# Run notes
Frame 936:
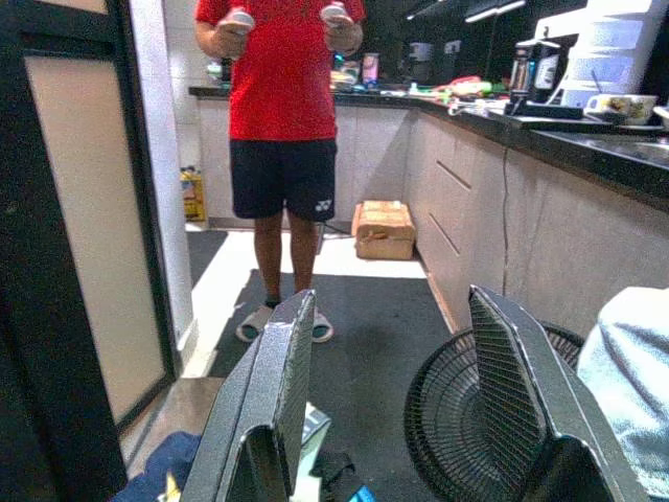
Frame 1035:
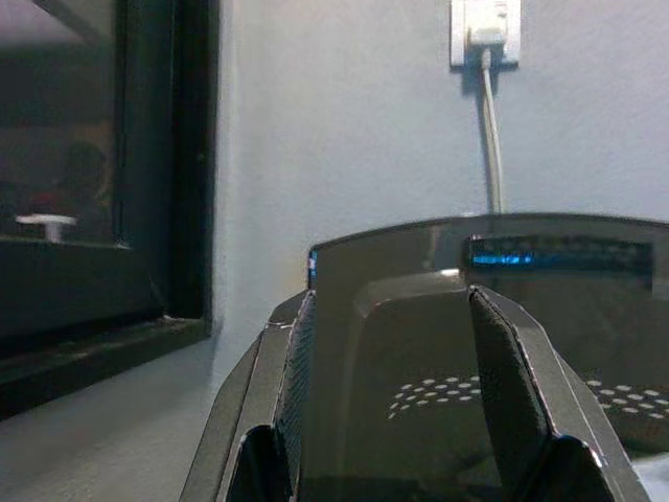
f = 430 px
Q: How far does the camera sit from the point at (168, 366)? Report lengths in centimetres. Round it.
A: 46 cm
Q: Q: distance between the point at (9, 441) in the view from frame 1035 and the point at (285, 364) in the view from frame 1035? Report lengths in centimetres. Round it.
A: 30 cm
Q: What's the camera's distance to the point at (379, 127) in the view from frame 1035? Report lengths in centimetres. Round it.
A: 55 cm
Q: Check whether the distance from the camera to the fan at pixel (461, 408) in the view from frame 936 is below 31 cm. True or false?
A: False
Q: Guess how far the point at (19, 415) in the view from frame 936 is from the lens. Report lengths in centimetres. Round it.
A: 36 cm
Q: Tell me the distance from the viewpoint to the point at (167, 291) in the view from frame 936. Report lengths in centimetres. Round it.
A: 122 cm
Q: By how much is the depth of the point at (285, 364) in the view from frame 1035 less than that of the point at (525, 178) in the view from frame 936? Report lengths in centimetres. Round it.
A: 97 cm
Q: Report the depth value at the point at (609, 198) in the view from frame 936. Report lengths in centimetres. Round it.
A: 75 cm
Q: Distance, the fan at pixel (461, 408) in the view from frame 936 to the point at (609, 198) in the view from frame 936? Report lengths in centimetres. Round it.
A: 46 cm
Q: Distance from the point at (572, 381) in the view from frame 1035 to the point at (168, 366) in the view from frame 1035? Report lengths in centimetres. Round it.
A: 46 cm
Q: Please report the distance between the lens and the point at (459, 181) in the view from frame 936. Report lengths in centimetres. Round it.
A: 154 cm
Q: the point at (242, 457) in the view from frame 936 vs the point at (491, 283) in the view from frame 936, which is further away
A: The point at (491, 283) in the view from frame 936
